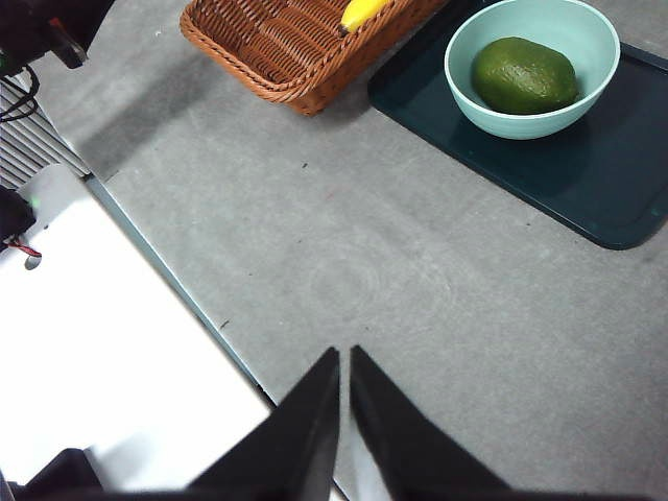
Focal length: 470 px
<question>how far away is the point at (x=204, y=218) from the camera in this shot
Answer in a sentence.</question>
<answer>Its depth is about 434 millimeters.</answer>
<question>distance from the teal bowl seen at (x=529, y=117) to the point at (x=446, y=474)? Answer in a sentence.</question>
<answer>It comes to 306 millimeters.</answer>
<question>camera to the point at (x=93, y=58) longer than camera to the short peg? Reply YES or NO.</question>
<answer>I don't see any short peg in this image.</answer>
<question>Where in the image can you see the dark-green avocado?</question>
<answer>(x=524, y=76)</answer>
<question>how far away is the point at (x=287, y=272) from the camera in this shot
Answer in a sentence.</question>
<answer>The depth is 388 millimeters.</answer>
